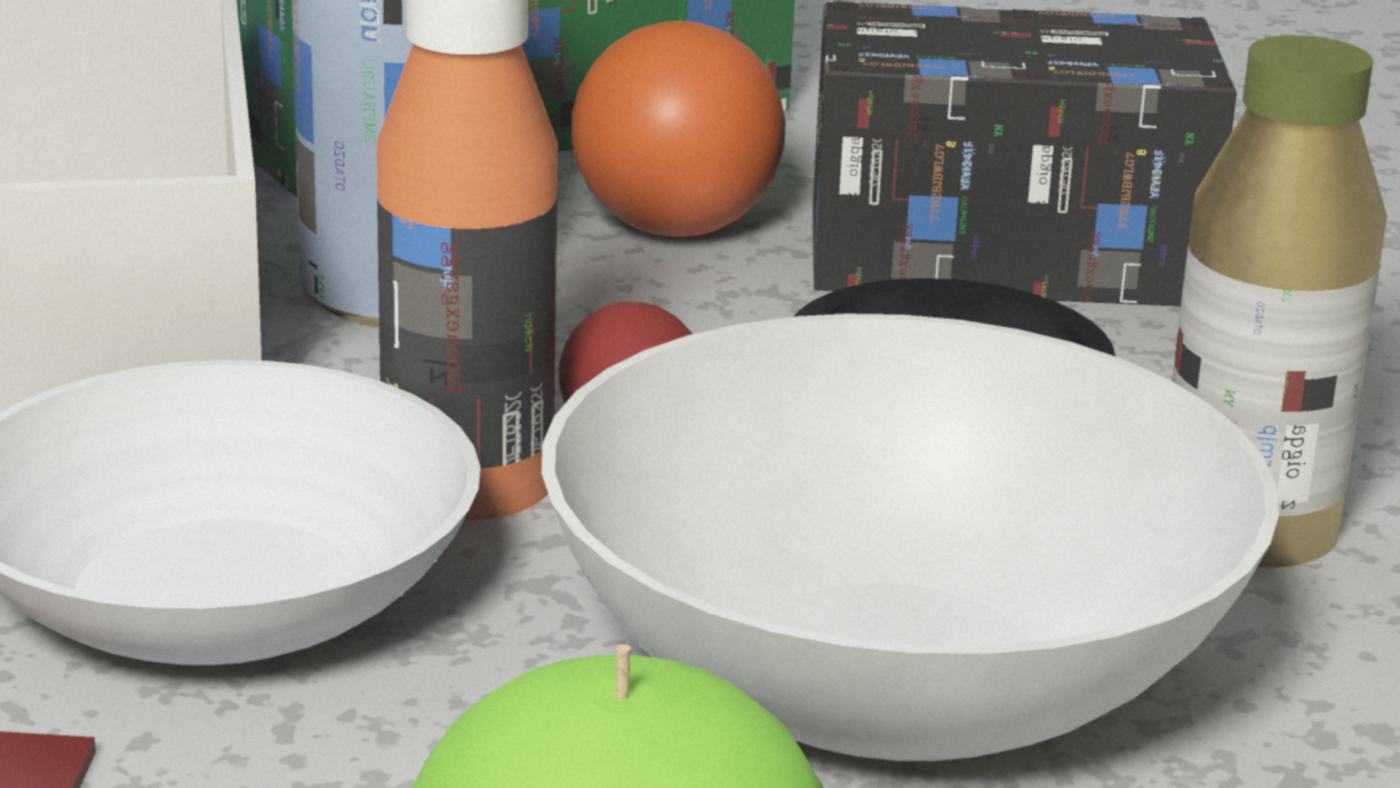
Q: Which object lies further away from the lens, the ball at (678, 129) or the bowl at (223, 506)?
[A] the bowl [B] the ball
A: [B] the ball
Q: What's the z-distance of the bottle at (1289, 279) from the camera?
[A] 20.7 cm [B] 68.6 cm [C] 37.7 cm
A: [B] 68.6 cm
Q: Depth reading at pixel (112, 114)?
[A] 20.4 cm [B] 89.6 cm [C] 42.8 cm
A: [B] 89.6 cm
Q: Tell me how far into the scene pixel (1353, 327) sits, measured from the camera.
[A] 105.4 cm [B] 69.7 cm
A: [B] 69.7 cm
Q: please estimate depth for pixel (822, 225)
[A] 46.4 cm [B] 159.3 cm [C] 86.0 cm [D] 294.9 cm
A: [C] 86.0 cm
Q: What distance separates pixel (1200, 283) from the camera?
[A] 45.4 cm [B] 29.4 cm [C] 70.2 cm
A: [C] 70.2 cm
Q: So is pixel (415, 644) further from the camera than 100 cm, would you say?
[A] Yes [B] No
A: [B] No
